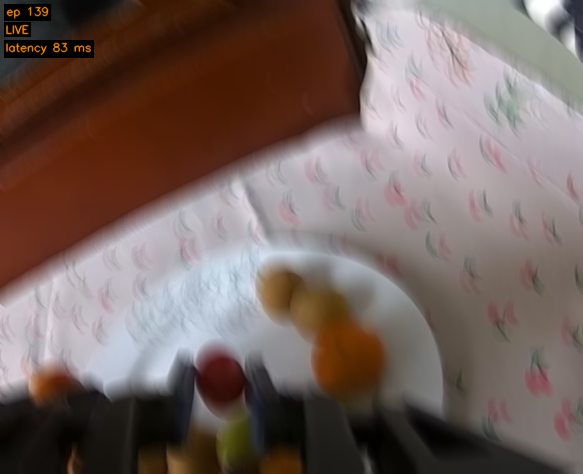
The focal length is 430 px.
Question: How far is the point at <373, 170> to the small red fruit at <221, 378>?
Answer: 21.9 cm

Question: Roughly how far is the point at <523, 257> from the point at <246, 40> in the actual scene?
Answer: 23.3 cm

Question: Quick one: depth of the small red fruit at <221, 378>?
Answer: 12.9 cm

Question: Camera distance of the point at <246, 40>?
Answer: 29.2 cm

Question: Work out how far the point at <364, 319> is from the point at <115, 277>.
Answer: 20.5 cm

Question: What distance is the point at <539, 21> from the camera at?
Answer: 14.3 cm

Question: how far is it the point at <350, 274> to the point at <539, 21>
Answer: 16.2 cm

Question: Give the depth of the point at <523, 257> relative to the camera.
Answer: 21.6 cm

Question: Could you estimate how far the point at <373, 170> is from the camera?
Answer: 31.0 cm

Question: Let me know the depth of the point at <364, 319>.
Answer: 21.6 cm

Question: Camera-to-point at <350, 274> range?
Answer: 23.6 cm

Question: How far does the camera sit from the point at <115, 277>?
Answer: 32.1 cm

